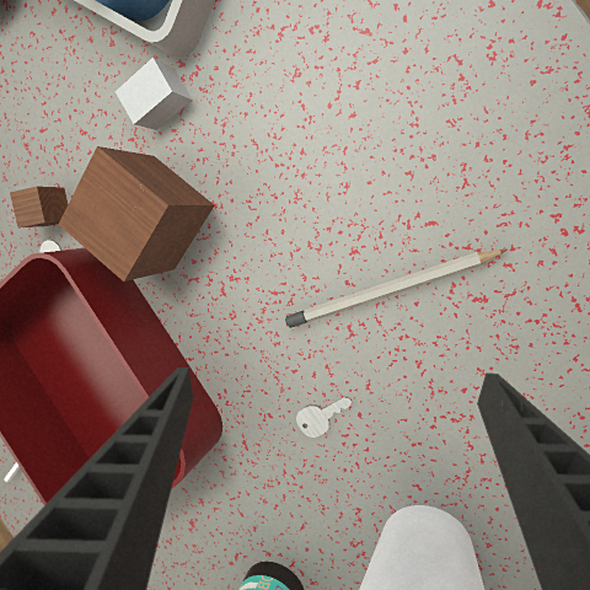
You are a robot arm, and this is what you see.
1. From the wrist camera, does the block located at x=38, y=205 show up left or right of the gripper?
Left, that's it.
2. My fingers vs the block located at x=154, y=95: how far apart, left to right, in inches? No need to be exact.
Roughly 4 inches left.
3. vertical distance from gripper axis to the spot at pixel x=386, y=430 (end-effector frame), in inches? No need to be exact.
That's 6 inches down, gripper frame.
4. Is the bin located at x=70, y=365 located on the left relative to the gripper in this image? True or false?
true
5. To get my fingers lined up with the pencil located at x=392, y=287, which way and how far do I move sideways, in inches? No need to be exact.
2 inches right or so.
